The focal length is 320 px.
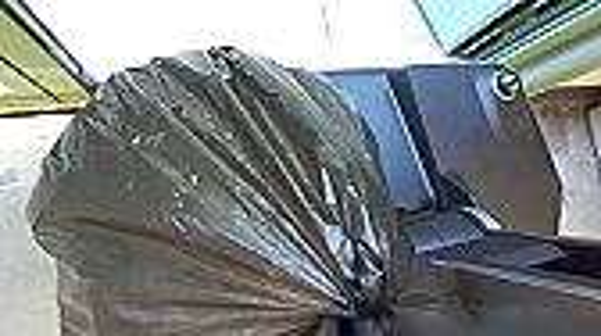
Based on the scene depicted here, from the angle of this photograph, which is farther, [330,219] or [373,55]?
[373,55]

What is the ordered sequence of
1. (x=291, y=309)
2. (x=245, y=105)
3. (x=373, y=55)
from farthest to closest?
(x=373, y=55), (x=245, y=105), (x=291, y=309)

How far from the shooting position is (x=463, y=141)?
0.55 m

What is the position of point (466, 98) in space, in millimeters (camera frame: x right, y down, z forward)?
(293, -123, 571)

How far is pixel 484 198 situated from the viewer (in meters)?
0.53

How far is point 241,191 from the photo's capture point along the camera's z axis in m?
0.14

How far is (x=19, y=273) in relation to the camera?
633 mm

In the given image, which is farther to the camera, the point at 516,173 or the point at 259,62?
the point at 516,173

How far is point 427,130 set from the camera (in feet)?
1.76

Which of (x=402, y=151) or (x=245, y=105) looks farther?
(x=402, y=151)

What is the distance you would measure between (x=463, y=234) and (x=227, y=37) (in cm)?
70.7

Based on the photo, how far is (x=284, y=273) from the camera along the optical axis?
0.411 ft

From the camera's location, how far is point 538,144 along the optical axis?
57.8 cm

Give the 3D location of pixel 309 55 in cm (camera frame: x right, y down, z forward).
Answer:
(2.4, -30.1, 86.4)

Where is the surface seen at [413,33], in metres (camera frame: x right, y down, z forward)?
(0.325, -0.388, 0.935)

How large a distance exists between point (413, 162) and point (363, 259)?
1.477 ft

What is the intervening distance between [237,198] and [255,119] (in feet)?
0.15

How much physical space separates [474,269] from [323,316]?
0.12 metres

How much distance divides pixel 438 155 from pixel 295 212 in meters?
0.46

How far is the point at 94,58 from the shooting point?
0.71 metres

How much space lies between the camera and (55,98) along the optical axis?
65.8cm

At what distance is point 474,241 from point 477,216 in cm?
6.0

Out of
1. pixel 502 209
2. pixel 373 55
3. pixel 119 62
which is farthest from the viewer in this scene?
pixel 373 55
